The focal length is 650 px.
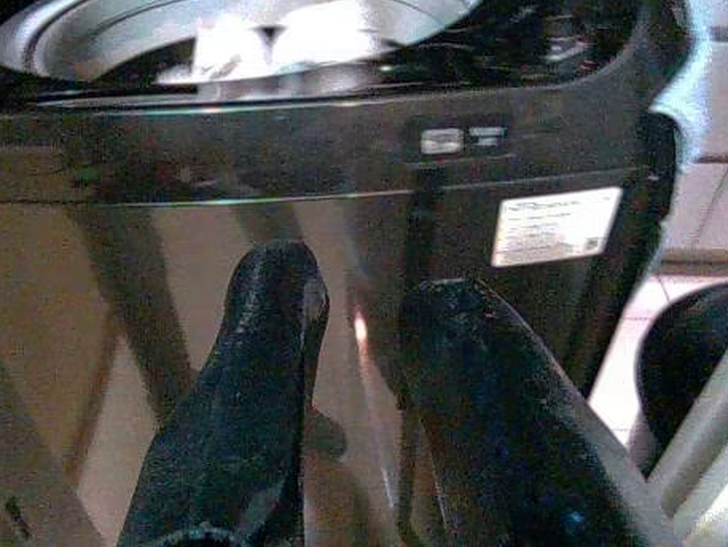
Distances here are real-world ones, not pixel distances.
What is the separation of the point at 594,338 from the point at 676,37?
0.581 ft

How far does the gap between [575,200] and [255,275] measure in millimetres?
264

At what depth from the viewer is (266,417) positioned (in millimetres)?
64

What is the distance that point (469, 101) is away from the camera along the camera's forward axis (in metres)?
0.286

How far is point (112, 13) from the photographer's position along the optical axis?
674 mm

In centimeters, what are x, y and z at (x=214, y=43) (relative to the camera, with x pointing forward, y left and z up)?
(76.5, 18.2, 27.8)

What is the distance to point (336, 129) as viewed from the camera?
28.7 cm

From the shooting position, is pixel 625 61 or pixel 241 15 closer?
pixel 625 61

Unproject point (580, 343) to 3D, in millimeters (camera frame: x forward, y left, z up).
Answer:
(410, -133, -43)

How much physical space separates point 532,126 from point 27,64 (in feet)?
1.615

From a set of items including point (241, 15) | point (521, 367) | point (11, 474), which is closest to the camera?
point (521, 367)

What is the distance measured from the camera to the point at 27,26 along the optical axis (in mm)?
596

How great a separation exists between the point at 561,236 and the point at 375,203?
0.101 m

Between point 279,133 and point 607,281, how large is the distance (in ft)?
0.670

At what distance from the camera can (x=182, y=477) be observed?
0.192 ft

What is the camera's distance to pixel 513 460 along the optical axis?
0.207 ft

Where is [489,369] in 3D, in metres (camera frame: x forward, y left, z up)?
(0.073, -0.014, -0.011)

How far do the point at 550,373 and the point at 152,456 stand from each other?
0.142 ft

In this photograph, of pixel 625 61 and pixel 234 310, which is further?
pixel 625 61

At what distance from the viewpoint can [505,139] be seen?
299 millimetres

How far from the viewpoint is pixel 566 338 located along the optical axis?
40.1 cm

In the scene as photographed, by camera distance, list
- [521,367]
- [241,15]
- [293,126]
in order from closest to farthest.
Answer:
[521,367] → [293,126] → [241,15]

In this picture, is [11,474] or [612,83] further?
[11,474]
